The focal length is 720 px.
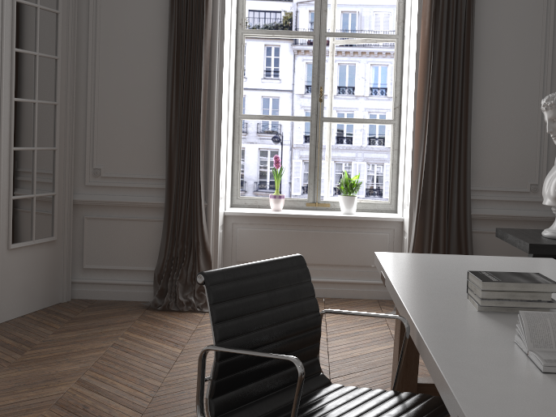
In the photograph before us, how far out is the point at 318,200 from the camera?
6.23 metres

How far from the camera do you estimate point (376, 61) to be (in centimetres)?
890

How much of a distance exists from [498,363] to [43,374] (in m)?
2.82

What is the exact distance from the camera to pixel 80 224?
5.68 m

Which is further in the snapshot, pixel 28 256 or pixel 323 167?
pixel 323 167

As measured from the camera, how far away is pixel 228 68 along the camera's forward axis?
585 cm

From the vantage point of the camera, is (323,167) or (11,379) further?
(323,167)

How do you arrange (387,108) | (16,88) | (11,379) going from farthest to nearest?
(387,108), (16,88), (11,379)

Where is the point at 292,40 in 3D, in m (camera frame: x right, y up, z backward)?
(0.18, 2.13, -8.94)

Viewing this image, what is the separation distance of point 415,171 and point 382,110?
367 cm

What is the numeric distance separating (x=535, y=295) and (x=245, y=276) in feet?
3.22

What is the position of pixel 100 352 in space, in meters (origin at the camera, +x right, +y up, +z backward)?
(-1.04, -0.85, -4.34)

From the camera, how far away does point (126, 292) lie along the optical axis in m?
5.68

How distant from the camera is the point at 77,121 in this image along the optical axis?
18.4 ft

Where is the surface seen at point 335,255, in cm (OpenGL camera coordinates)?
(48, -39, -596)

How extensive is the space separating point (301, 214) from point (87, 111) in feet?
6.14

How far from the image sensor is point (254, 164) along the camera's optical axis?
908 centimetres

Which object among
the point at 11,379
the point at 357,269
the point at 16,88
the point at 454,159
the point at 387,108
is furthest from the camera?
the point at 387,108

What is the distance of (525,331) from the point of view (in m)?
1.92

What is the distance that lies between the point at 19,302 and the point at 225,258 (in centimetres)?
165

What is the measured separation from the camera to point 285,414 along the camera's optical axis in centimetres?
209

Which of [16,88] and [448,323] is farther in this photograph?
[16,88]

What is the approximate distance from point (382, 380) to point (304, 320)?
71.8 inches
